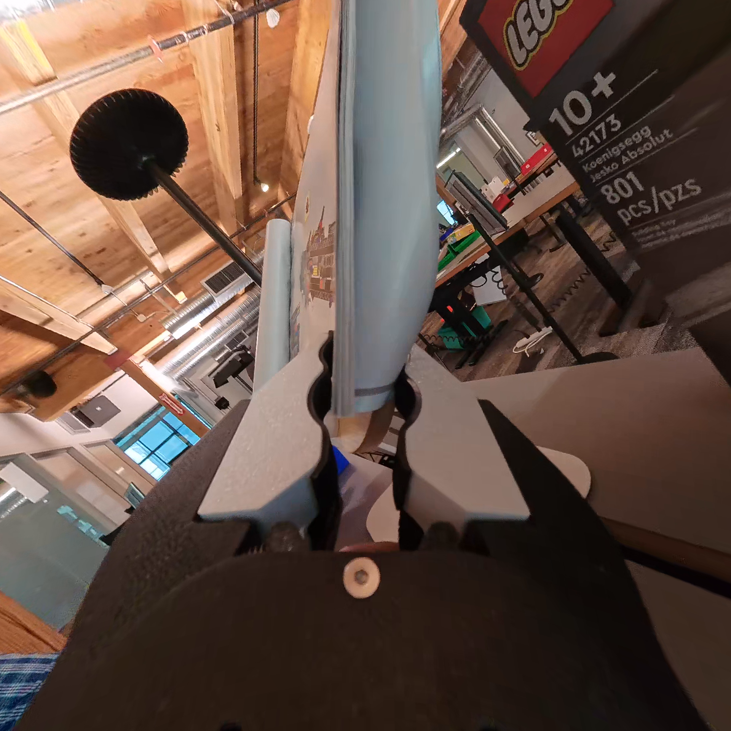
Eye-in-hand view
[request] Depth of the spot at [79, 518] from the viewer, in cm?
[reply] 348.2 cm or so.
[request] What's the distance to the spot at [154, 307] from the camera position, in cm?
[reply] Roughly 496.4 cm.
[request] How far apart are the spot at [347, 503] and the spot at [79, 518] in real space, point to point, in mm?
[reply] About 4661 mm apart.
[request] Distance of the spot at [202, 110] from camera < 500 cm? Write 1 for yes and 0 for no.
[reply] 1
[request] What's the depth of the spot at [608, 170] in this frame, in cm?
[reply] It's about 13.4 cm away.
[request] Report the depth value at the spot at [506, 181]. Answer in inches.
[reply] It's about 152.2 in away.
